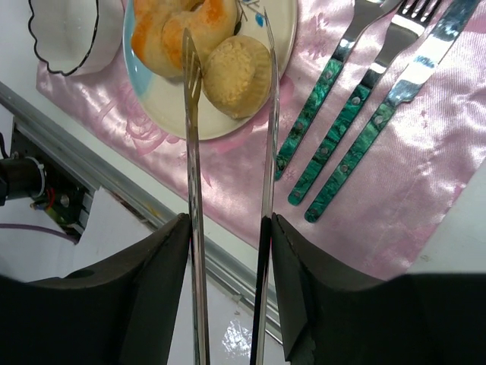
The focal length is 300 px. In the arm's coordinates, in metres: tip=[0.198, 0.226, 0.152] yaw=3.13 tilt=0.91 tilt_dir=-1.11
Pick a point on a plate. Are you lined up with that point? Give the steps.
Plate: pixel (161, 96)
Spot straight below the gripper: (312, 191)
Offset right in the image ≈ -0.174 m
Offset up in the image ≈ 0.096 m
Image right, in the arm's axes = (cos(yaw), sin(yaw)) = (cos(3.13), sin(3.13)) = (-1.000, 0.012)
Image up, in the arm's axes = (-sin(yaw), cos(yaw)) = (-0.012, -1.000)
Move = offset right × image right + offset up × image up = -0.174 × (-1.000, 0.012) + 0.096 × (-0.012, -1.000) = (0.173, -0.098) m
New position = tip + move = (0.198, 0.226) + (0.173, -0.098) = (0.371, 0.128) m
Length of the move = √(0.173² + (-0.098)²) = 0.199 m
Lined up (within 0.02 m)? 0.199 ≥ 0.02, so no
